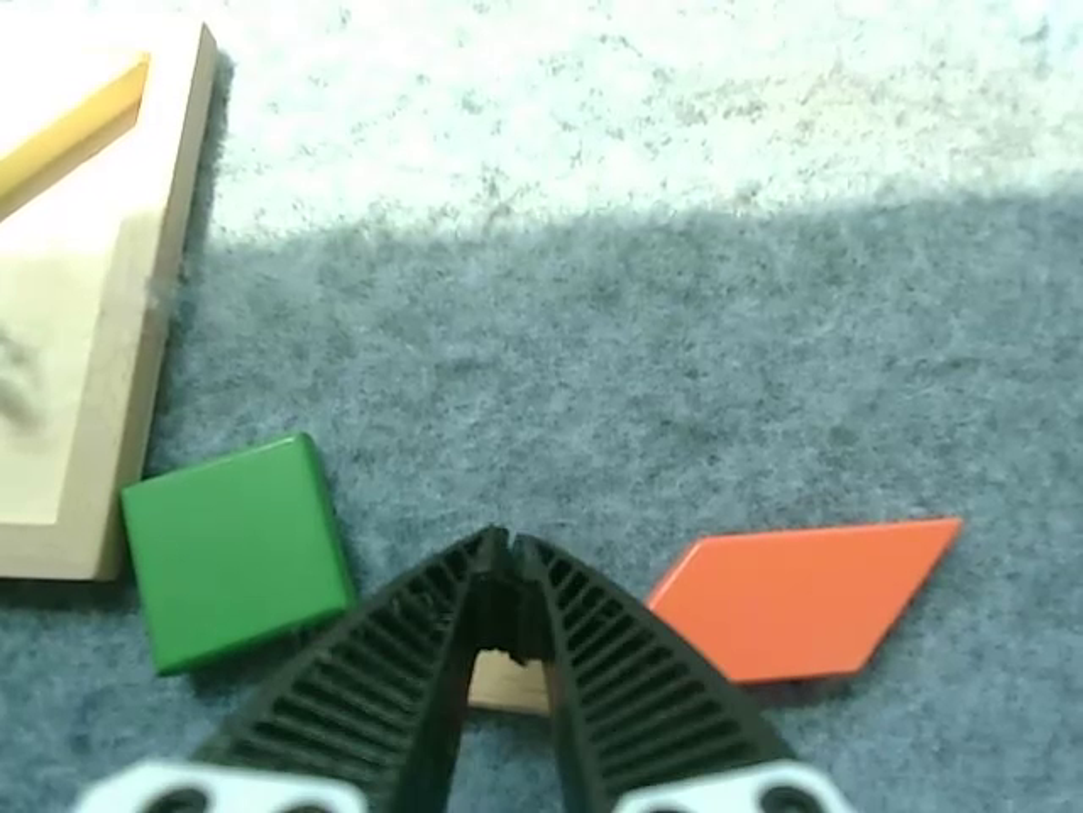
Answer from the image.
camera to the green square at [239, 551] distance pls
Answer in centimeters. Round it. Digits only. 14
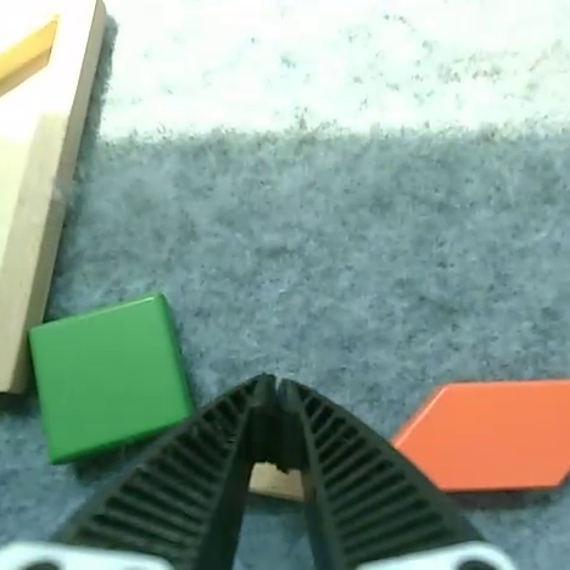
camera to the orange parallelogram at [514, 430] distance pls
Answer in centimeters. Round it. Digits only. 13
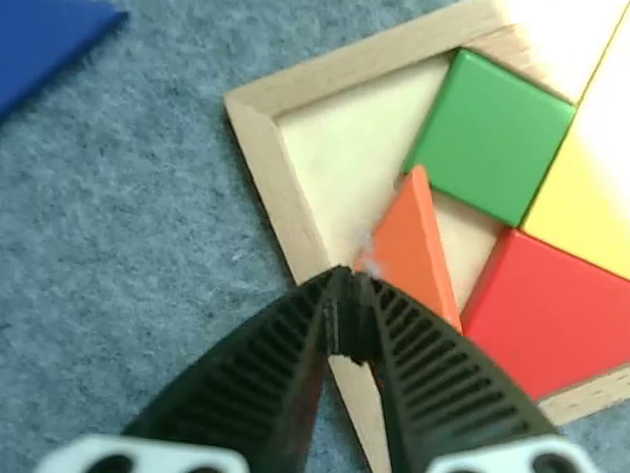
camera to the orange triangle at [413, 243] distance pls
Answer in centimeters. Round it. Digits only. 14
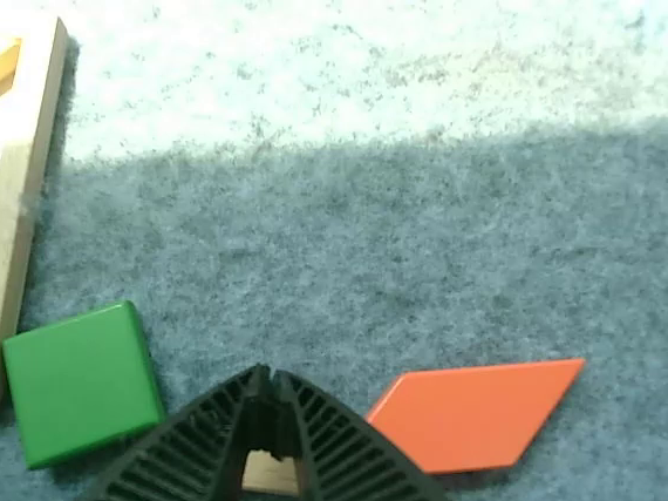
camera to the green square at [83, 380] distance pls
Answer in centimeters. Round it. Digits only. 14
